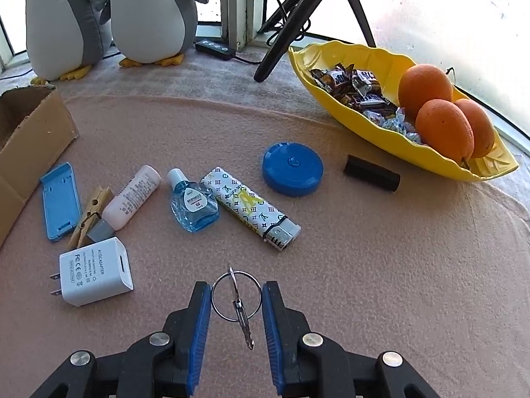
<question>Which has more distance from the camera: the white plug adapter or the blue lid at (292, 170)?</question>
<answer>The blue lid.</answer>
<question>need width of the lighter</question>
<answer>22 millimeters.</answer>
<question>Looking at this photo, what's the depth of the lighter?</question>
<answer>184 millimeters.</answer>
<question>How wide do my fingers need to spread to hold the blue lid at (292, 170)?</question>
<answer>48 millimeters.</answer>
